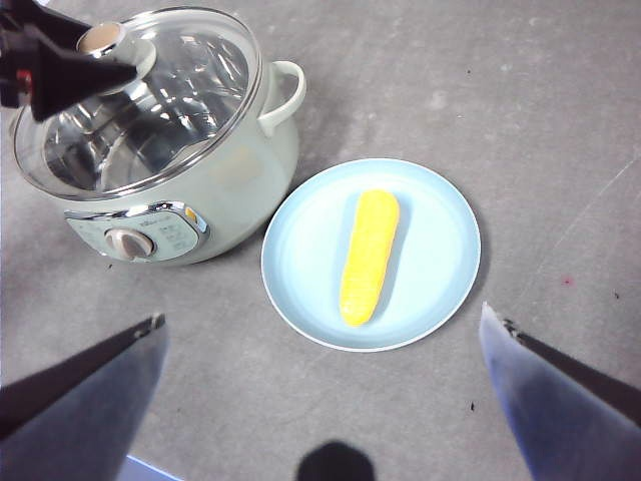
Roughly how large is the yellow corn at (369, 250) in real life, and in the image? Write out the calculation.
Physical size ~ 12.7 cm
Opposite edges: (353, 326), (382, 190)
Size in pixels = sqrt((382 - 353)**2 + (326 - 190)**2) = 139 px
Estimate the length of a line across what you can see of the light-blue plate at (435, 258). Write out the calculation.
Physical size ~ 19.8 cm
Opposite edges: (262, 255), (480, 255)
Size in pixels = 480 - 262 = 218 px
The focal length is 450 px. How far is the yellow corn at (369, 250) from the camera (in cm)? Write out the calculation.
Depth = focal length * physical size / size in pixels = 450 * 12.7 / 139 = 41.1 cm
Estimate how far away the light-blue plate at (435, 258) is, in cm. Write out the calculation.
Depth = focal length * physical size / size in pixels = 450 * 19.8 / 218 = 40.9 cm
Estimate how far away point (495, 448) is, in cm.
5.3
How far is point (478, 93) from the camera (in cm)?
50.7
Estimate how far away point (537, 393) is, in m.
0.087
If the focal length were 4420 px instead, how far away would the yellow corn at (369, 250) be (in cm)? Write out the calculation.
Depth = focal length * physical size / size in pixels = 4420 * 12.7 / 139 = 403.8 cm
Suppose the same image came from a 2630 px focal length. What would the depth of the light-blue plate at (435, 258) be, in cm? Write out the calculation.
Depth = focal length * physical size / size in pixels = 2630 * 19.8 / 218 = 238.9 cm
